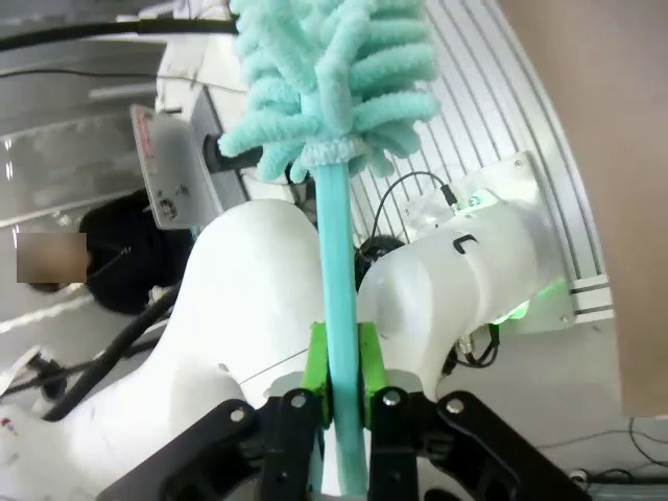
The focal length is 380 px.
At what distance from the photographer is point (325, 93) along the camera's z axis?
9.3cm

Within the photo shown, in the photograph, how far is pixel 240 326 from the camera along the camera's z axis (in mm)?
235

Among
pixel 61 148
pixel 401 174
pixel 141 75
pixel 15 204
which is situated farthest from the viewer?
pixel 141 75

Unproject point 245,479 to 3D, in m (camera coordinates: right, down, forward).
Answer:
(-0.026, 0.066, 0.097)

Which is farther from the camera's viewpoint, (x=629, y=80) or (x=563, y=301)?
(x=563, y=301)

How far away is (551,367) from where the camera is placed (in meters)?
1.170

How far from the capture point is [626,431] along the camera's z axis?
0.933 meters

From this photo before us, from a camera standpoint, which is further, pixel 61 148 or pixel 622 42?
pixel 61 148

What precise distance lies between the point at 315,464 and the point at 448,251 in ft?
0.931

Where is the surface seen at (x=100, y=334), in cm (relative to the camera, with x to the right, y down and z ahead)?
(-140.4, 46.1, 193.5)

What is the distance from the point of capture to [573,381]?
110.5 centimetres

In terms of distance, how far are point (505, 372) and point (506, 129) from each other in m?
1.185

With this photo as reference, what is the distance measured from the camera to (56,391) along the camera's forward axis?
0.819 metres

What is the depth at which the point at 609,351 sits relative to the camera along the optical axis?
38.54 inches

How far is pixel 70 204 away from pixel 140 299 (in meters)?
1.250

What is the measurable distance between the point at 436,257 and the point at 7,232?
2.524 m

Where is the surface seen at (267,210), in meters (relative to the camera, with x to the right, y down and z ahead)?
(-0.045, -0.032, 0.250)

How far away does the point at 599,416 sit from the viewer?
3.366 feet

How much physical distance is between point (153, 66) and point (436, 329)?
3184 mm

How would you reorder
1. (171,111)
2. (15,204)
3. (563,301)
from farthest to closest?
(15,204) > (171,111) > (563,301)

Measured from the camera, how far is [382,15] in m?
0.096

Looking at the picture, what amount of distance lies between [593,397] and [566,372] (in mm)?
146

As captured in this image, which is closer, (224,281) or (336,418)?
(336,418)
